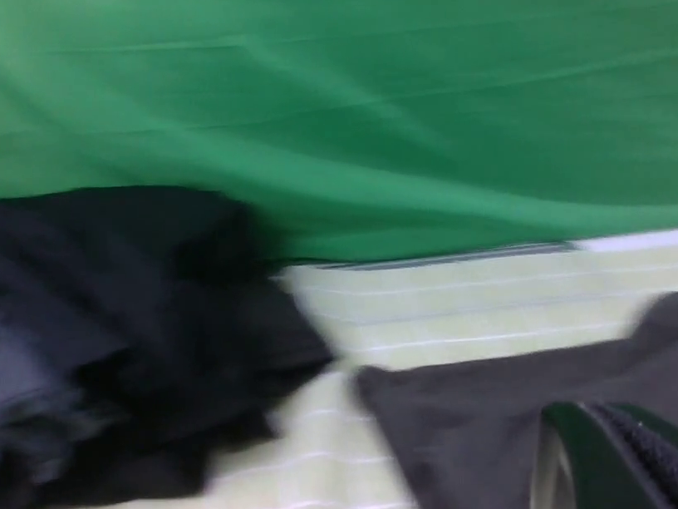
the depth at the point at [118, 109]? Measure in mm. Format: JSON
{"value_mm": 629}
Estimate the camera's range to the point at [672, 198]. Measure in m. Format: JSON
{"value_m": 0.742}
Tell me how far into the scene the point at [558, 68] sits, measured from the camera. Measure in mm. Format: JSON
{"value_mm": 666}
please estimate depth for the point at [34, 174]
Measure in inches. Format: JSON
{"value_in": 25.5}
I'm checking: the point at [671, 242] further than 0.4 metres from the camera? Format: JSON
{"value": true}
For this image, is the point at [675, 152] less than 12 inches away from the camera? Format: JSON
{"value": false}
